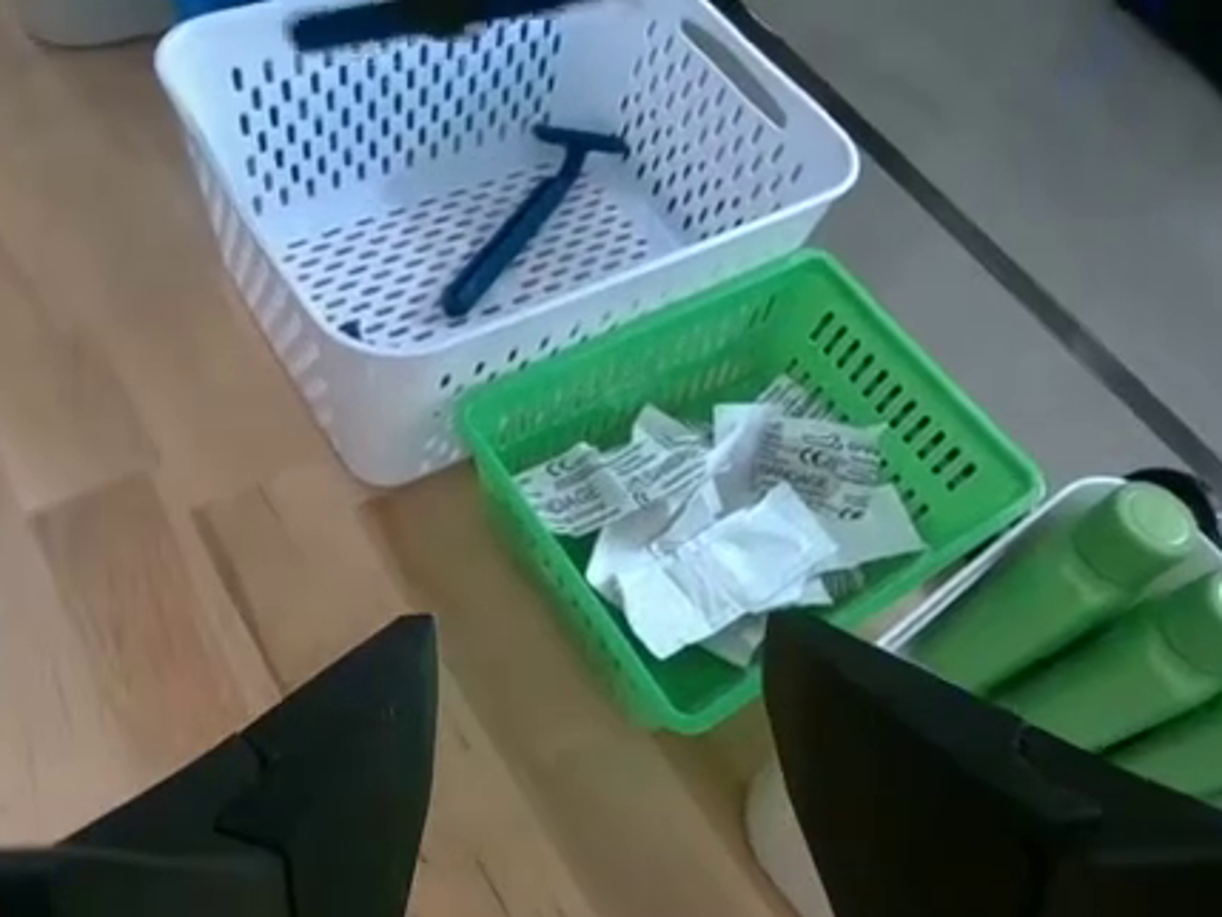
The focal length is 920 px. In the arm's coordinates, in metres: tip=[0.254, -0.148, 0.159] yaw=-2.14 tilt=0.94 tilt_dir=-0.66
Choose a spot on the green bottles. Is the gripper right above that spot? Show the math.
Green bottles: pixel (1137, 645)
Spot straight below the gripper: (487, 893)
Gap right in the image: about 0.161 m
Gap up in the image: about 0.049 m
Image right, in the arm's axes = (cos(yaw), sin(yaw)) = (cos(-2.14), sin(-2.14)) = (-0.539, -0.842)
Image up, in the arm's axes = (-sin(yaw), cos(yaw)) = (0.842, -0.539)
Move = gap right * image right + gap up * image up = 0.161 * (-0.539, -0.842) + 0.049 * (0.842, -0.539) = (-0.046, -0.162) m
New position = tip + move = (0.254, -0.148) + (-0.046, -0.162) = (0.208, -0.310) m
Length of the move = sqrt((-0.046)^2 + (-0.162)^2) = 0.168 m
Lined up (within 0.02 m)? 0.168 >= 0.02, so no
